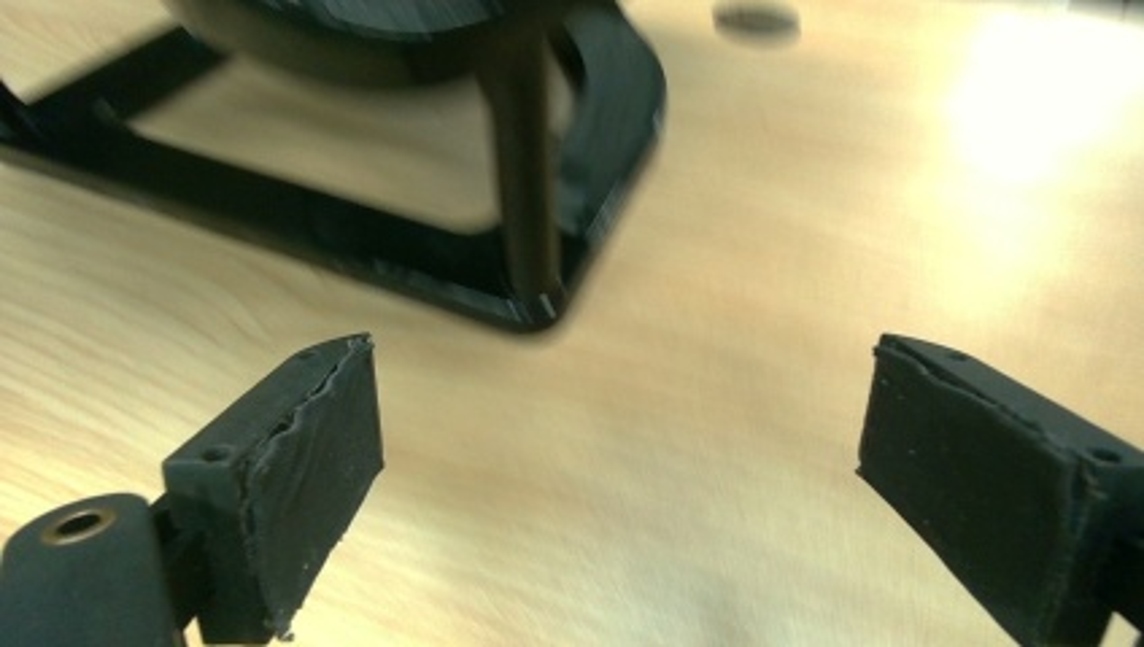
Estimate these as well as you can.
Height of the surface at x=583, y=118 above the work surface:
0.016 meters
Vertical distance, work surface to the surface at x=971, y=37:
0.000 meters
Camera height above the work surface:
0.150 meters
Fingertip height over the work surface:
0.059 meters
